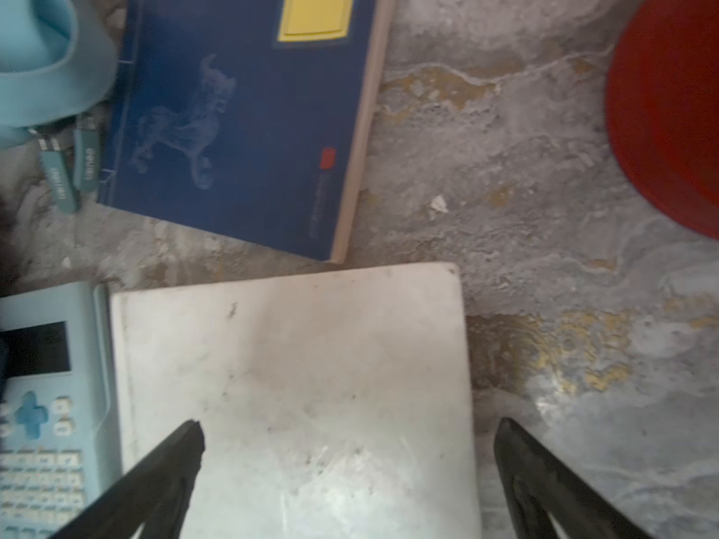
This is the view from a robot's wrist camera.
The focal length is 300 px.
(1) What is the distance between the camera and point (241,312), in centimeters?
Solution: Its depth is about 11.8 centimeters.
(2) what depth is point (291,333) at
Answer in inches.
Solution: Close to 4.5 inches.
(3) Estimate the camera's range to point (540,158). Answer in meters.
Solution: Estimated at 0.107 meters.
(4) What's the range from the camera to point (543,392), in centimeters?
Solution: About 10.9 centimeters from the camera.
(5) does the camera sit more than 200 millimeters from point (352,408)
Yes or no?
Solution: no
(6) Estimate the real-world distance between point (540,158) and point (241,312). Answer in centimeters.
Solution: My estimate is 12.3 centimeters.
